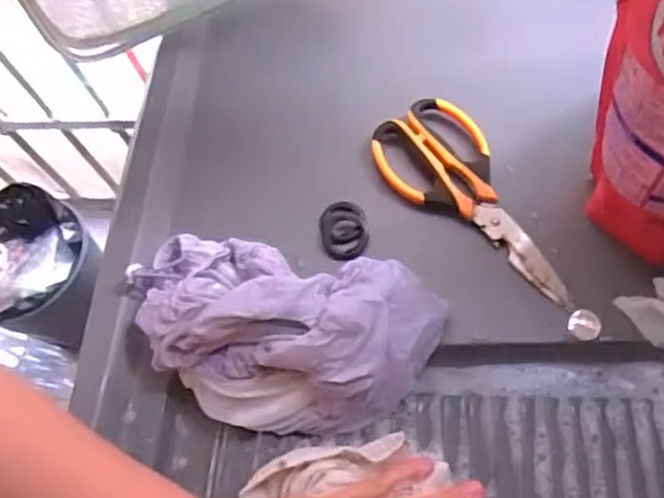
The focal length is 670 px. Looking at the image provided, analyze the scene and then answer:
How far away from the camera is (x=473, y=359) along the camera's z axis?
478 millimetres

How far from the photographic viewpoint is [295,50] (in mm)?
622

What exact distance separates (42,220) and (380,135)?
973 mm

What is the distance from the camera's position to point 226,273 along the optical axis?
0.487 meters

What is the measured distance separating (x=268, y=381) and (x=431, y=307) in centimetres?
11.8

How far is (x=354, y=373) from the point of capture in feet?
1.424

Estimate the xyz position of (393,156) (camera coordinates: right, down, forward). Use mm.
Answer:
(51, -75, 537)

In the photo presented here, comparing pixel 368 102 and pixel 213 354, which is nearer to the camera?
pixel 213 354

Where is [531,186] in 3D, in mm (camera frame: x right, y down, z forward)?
(161, -50, 521)

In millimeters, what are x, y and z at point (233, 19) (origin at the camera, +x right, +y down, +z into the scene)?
(-89, -214, 628)

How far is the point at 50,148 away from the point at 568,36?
120.1cm

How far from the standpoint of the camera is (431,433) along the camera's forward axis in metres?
0.466

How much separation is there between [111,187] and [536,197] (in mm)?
1248

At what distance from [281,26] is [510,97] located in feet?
0.733

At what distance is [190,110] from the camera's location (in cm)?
61.7

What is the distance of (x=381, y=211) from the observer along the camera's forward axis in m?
0.533

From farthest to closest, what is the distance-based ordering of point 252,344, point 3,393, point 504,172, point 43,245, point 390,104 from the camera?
point 43,245, point 390,104, point 504,172, point 252,344, point 3,393

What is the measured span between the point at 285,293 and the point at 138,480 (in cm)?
13.2

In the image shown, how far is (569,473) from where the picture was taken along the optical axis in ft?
1.445

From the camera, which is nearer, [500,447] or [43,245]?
[500,447]

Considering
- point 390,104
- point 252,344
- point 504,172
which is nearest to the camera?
point 252,344

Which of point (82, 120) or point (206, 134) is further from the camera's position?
point (82, 120)

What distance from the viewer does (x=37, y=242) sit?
1.321m
